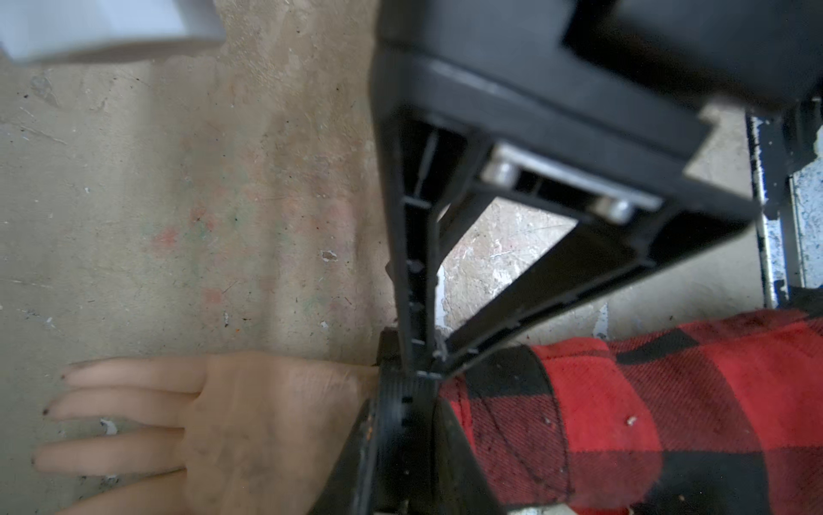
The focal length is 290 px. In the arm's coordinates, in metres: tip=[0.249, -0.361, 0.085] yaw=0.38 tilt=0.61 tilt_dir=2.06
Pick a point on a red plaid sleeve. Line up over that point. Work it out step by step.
Red plaid sleeve: at (675, 421)
Where the gripper would land: (408, 416)
Gap right in the image ≈ 0.095 m
Gap up in the image ≈ -0.005 m
Image right, in the arm's axes = (cos(yaw), sin(yaw)) = (cos(0.38), sin(0.38)) = (0.929, 0.371)
Image up, in the arm's axes = (-sin(yaw), cos(yaw)) = (-0.371, 0.929)
Move = gap right × image right + gap up × image up = 0.095 × (0.929, 0.371) + (-0.005) × (-0.371, 0.929) = (0.090, 0.031) m
New position = tip + move = (0.249, -0.361) + (0.090, 0.031) = (0.339, -0.330) m
Length of the move = √(0.090² + 0.031²) = 0.095 m
Lined up already (within 0.02 m)? 0.095 ≥ 0.02, so no
